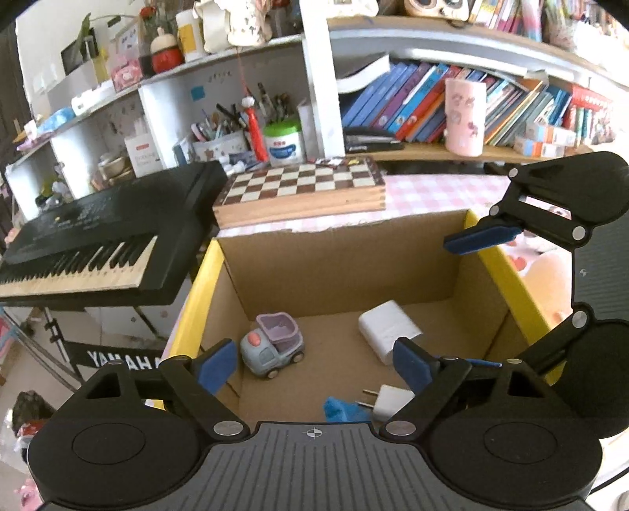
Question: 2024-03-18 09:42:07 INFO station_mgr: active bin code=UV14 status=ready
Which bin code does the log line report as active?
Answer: The active bin code is UV14.

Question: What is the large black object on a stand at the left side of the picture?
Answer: An electronic music keyboard

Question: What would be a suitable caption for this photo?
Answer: A robotic gripper reaches over an open cardboard box holding a few small items in a cluttered room.

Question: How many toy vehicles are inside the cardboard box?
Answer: There is one toy vehicle in the box.

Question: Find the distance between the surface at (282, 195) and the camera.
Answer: 18 inches

